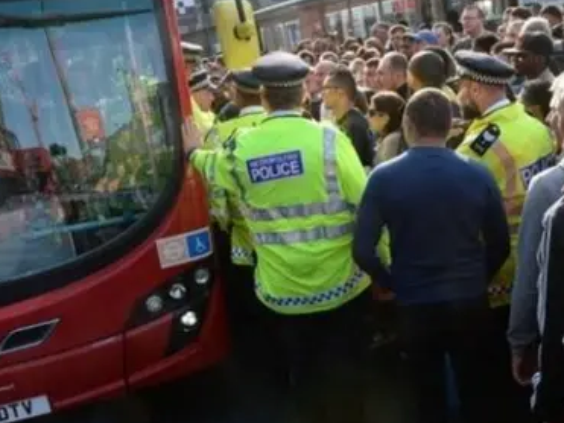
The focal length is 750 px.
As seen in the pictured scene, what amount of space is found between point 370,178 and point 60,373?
1.88 meters

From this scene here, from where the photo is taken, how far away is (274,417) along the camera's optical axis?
14.3ft

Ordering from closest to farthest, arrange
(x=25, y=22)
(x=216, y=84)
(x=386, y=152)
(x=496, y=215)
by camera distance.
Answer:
(x=496, y=215) → (x=25, y=22) → (x=386, y=152) → (x=216, y=84)

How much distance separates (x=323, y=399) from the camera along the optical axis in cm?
353

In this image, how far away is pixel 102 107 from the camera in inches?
150

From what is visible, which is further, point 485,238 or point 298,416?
point 298,416

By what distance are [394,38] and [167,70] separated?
628cm

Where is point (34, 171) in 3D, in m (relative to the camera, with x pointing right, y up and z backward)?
(-1.22, 0.20, -3.80)

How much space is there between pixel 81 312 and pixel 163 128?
3.34 ft

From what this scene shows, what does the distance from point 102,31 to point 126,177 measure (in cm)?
74

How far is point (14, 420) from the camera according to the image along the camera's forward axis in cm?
385

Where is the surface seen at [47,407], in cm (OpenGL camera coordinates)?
(-117, -98, -388)

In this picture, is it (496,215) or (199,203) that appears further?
(199,203)

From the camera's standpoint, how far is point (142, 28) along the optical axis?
12.6 ft

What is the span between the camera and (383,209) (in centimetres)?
307

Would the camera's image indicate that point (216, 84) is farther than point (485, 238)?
Yes

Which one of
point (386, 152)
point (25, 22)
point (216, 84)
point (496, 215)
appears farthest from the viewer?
point (216, 84)

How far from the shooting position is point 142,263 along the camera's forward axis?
391cm

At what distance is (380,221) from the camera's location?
3.11 m

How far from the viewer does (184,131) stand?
13.0 feet

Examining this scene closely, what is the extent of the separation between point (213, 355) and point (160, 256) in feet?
2.21

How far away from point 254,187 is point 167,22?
116cm

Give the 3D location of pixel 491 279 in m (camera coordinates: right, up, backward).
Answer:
(0.94, -0.30, -3.30)
